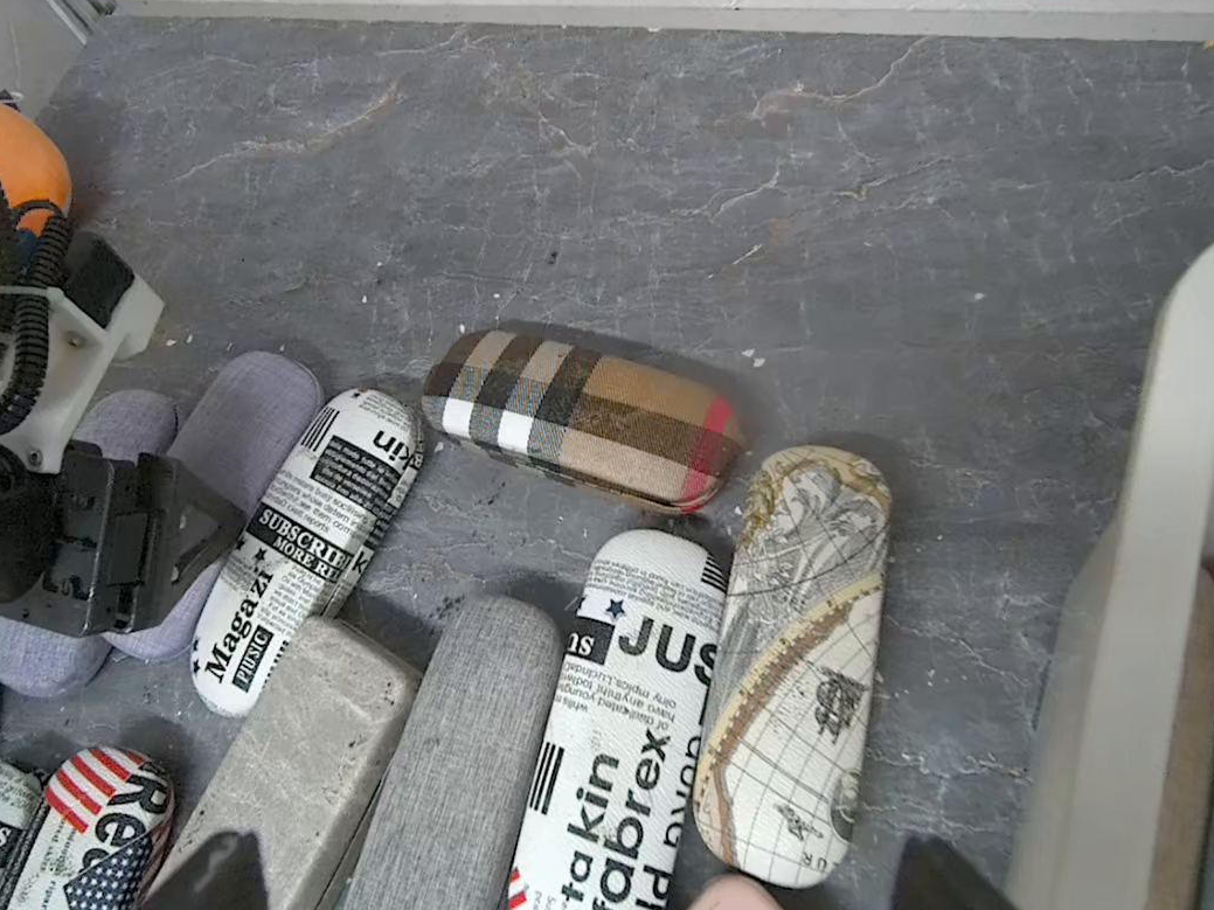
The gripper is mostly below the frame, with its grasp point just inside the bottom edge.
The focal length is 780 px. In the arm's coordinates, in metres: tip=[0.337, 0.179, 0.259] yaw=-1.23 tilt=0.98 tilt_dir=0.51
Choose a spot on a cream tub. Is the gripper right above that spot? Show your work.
Cream tub: at (1207, 306)
Spot straight below the gripper: (735, 877)
Gap right in the picture ≈ 0.124 m
Gap up in the picture ≈ 0.105 m
Picture right, in the arm's axes = (cos(yaw), sin(yaw)) = (cos(-1.23), sin(-1.23)) = (0.334, -0.942)
Picture up, in the arm's axes = (-sin(yaw), cos(yaw)) = (0.942, 0.334)
Move = gap right · picture right + gap up · picture up = 0.124 · (0.334, -0.942) + 0.105 · (0.942, 0.334) = (0.140, -0.082) m
New position = tip + move = (0.337, 0.179) + (0.140, -0.082) = (0.477, 0.097) m
Distance to move = √(0.140² + (-0.082)²) = 0.162 m
Lined up (within 0.02 m)? 0.162 ≥ 0.02, so no
